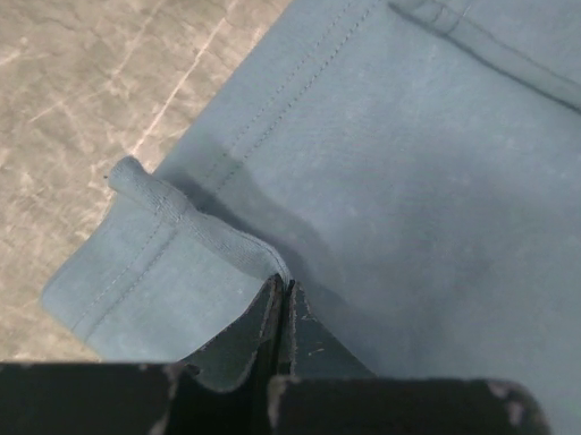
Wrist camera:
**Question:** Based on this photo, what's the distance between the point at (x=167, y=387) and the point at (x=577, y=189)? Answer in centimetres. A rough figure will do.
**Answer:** 16cm.

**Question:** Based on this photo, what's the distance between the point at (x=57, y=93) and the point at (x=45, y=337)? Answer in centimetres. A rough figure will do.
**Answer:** 10cm.

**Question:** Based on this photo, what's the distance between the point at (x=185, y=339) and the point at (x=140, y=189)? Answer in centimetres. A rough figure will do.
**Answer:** 6cm.

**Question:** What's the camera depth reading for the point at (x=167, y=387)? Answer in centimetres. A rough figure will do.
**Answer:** 3cm.

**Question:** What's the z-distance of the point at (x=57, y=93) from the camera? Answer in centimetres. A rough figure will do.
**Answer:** 18cm.

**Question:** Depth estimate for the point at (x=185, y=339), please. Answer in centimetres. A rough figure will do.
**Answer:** 16cm.

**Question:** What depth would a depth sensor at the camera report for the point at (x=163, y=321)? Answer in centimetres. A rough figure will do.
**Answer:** 16cm.

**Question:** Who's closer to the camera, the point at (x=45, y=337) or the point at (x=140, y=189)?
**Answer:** The point at (x=140, y=189).

